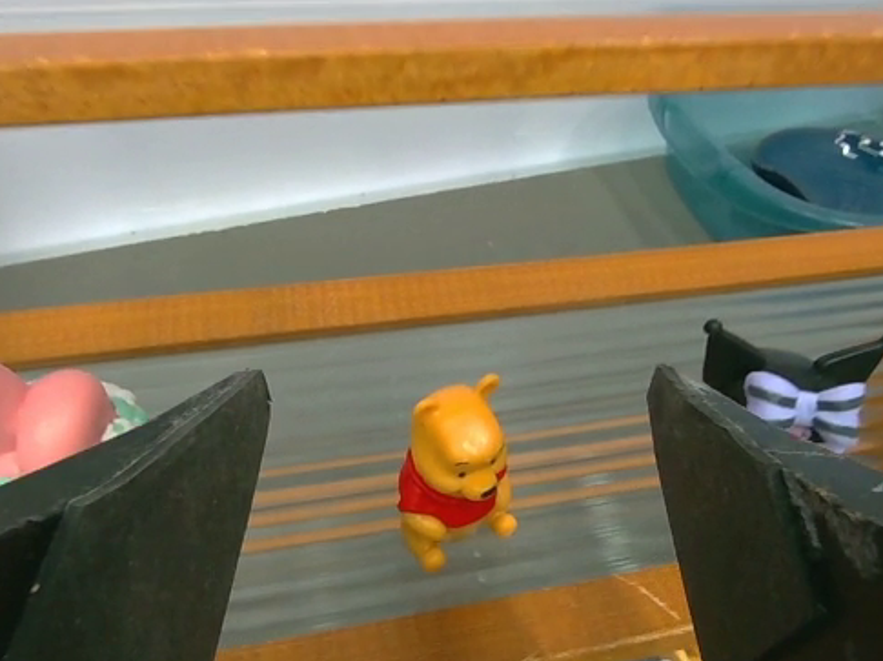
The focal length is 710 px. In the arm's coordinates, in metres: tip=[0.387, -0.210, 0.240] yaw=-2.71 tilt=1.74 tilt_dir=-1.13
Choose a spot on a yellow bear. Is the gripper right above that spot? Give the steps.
Yellow bear: at (457, 479)
Spot straight below the gripper: (454, 387)
Gap right in the picture ≈ 0.003 m
Gap up in the picture ≈ 0.003 m
Picture right, in the arm's axes = (cos(yaw), sin(yaw)) = (cos(-2.71), sin(-2.71)) = (-0.908, -0.418)
Picture up, in the arm's axes = (-sin(yaw), cos(yaw)) = (0.418, -0.908)
Move = gap right * picture right + gap up * picture up = 0.003 * (-0.908, -0.418) + 0.003 * (0.418, -0.908) = (-0.001, -0.004) m
New position = tip + move = (0.387, -0.210) + (-0.001, -0.004) = (0.386, -0.214) m
Length of the move = sqrt((-0.001)^2 + (-0.004)^2) = 0.004 m
Lined up (within 0.02 m)? 0.004 < 0.02, so yes
